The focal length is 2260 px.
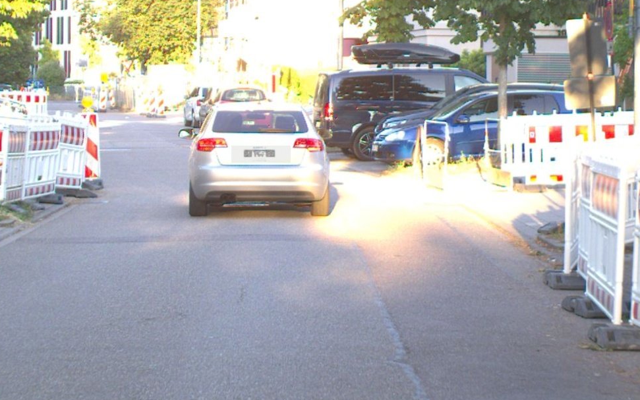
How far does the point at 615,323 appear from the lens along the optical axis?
15378mm

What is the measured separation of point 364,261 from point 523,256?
191cm

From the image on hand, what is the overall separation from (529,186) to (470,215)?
626 centimetres

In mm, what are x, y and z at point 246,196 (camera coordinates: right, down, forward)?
(-886, -40, 27159)

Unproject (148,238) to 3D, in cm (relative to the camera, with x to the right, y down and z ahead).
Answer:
(-178, 40, 2351)

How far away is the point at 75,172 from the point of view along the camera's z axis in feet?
103

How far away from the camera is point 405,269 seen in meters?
19.6

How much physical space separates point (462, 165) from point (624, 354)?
88.0 feet

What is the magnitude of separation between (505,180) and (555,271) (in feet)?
55.4

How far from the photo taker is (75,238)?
23.7 meters

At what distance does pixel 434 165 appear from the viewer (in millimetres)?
40832

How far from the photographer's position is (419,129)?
1658 inches

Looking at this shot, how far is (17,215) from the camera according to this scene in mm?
25868

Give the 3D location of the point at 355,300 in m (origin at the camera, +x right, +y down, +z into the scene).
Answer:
(0.26, 0.73, 16.49)

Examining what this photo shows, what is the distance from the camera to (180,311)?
15676mm

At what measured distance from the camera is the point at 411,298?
55.5 feet

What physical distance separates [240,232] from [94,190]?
9260 mm
